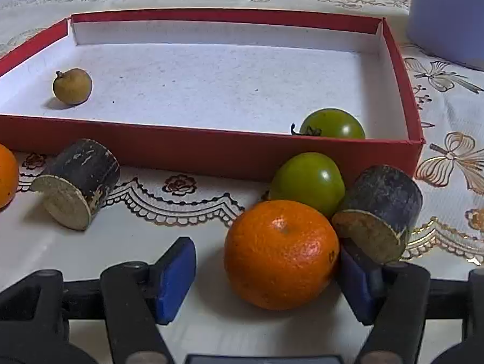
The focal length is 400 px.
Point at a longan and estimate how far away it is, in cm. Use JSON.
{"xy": [72, 86], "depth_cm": 27.3}
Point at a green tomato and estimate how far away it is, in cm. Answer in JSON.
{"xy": [333, 123], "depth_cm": 20.1}
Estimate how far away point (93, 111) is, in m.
0.276
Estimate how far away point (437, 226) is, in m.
0.182
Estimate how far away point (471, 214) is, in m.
0.186
